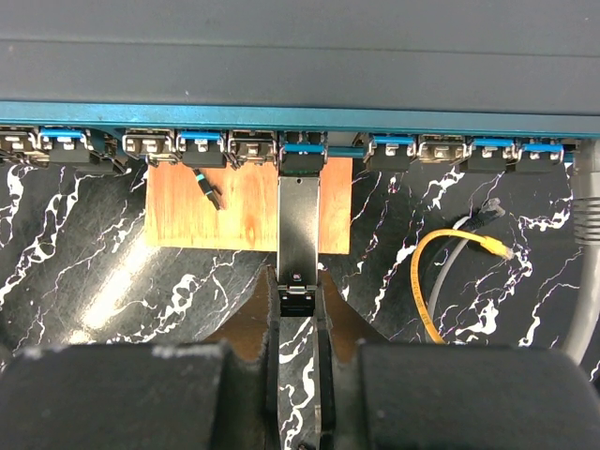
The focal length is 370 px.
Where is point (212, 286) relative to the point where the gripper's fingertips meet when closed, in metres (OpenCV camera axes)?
(-0.099, 0.044, 0.257)

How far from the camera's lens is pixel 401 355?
3.3 cm

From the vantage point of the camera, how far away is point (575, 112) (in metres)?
0.098

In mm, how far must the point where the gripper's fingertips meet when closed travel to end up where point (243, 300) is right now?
272

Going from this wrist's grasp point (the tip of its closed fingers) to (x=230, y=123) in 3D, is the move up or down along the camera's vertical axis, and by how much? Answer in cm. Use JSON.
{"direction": "up", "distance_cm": 4.7}

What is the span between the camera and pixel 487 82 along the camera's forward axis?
9.7cm

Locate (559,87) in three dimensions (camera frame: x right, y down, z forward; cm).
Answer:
(6.9, -3.8, 9.7)

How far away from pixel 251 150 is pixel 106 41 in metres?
0.046

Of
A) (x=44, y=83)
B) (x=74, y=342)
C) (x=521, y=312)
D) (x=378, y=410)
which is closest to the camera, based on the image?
(x=378, y=410)

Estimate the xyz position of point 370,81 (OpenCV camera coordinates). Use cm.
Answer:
(1.8, -3.9, 9.6)

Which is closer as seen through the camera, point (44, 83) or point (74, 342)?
point (44, 83)

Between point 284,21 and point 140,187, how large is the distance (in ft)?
1.166

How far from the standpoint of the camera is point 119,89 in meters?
0.094

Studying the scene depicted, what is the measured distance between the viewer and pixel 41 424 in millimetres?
30

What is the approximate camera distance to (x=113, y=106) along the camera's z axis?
0.312 feet

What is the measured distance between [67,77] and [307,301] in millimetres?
99

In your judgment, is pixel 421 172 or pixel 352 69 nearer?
pixel 352 69

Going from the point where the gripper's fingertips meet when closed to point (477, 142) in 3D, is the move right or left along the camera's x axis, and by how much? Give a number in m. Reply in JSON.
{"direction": "right", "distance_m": 0.051}

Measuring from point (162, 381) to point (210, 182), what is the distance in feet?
1.242

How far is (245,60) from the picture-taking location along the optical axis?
95 millimetres

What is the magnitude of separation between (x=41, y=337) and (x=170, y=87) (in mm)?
418

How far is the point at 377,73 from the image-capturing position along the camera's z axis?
96 millimetres

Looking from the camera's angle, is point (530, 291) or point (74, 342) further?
point (530, 291)

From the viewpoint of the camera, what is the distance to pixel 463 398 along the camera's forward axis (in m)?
0.031

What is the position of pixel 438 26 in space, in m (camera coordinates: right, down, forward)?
(0.036, -0.054, 0.097)

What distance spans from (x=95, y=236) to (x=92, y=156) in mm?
339

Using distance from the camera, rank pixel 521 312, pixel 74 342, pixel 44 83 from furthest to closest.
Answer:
pixel 521 312
pixel 74 342
pixel 44 83
